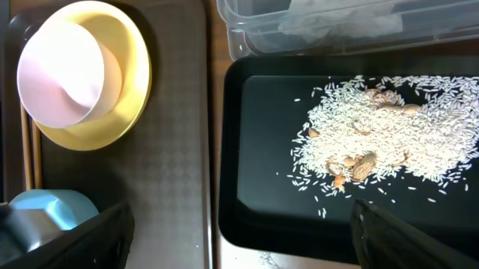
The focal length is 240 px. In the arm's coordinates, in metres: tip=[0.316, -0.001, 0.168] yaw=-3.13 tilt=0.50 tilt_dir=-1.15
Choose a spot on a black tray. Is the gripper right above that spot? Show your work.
Black tray: pixel (254, 149)
Spot straight below the gripper: (271, 170)
Offset right in the image ≈ -0.019 m
Offset up in the image ≈ 0.022 m
Image right, in the arm's axes = (cos(yaw), sin(yaw)) = (cos(-3.13), sin(-3.13)) = (-1.000, -0.012)
Image up, in the arm's axes = (-sin(yaw), cos(yaw)) = (0.012, -1.000)
Move = offset right × image right + offset up × image up = -0.019 × (-1.000, -0.012) + 0.022 × (0.012, -1.000) = (0.019, -0.022) m
New position = tip + move = (0.316, -0.001) + (0.019, -0.022) = (0.335, -0.023) m
Length of the move = √(0.019² + (-0.022)²) = 0.029 m
Lined up (within 0.02 m)? 0.029 ≥ 0.02, so no
